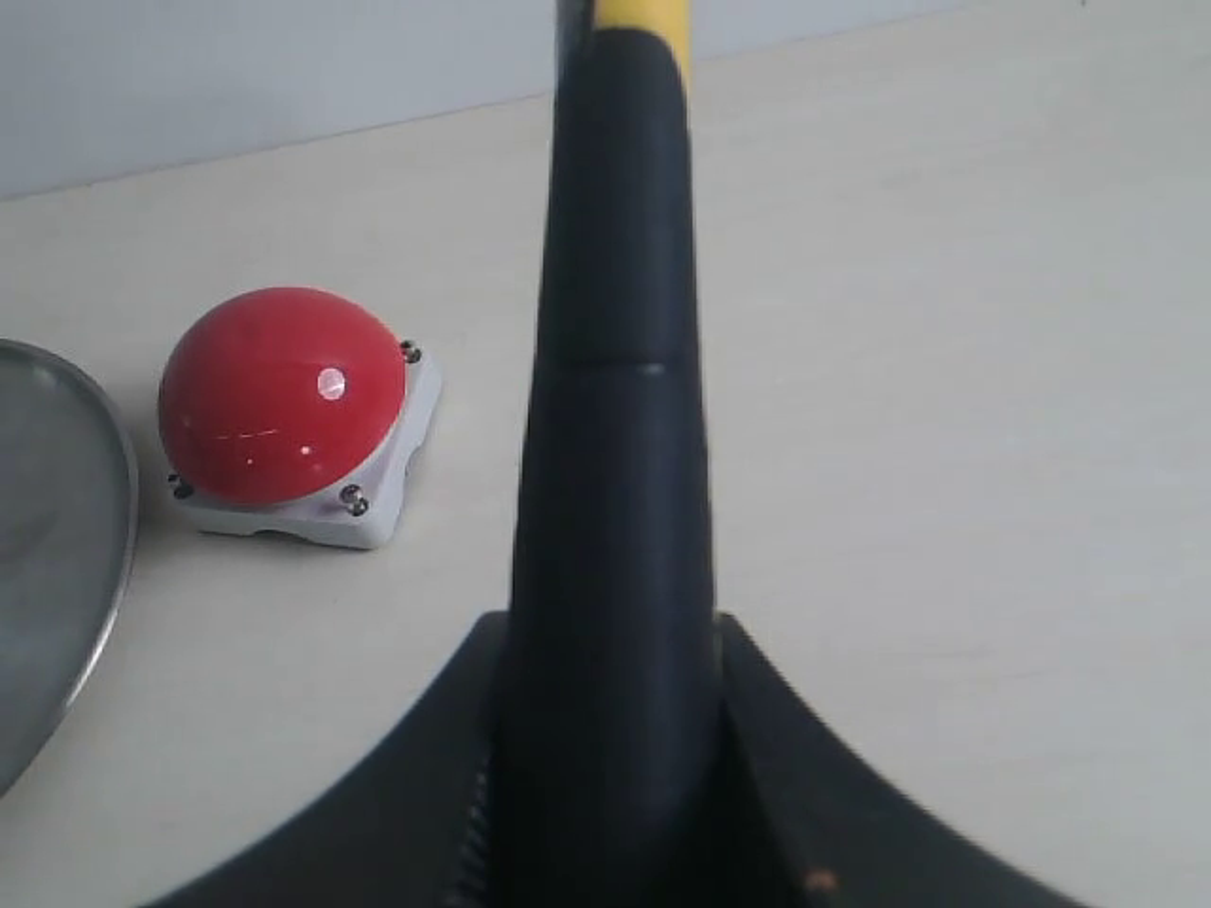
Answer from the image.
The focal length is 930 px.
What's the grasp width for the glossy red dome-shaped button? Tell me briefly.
The width across the glossy red dome-shaped button works out to 8.4 centimeters.

